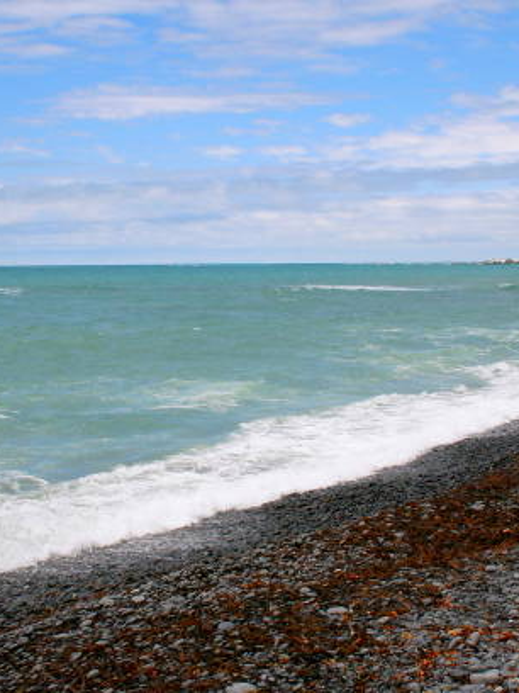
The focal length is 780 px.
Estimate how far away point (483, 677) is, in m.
5.852
